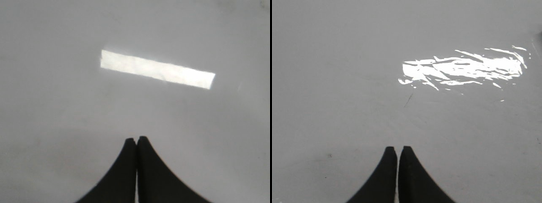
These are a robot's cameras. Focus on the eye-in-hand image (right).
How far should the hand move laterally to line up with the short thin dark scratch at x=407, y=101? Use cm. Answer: Right by 1 centimeter
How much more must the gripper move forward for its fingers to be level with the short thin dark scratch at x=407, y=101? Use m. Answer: 0.10 meters
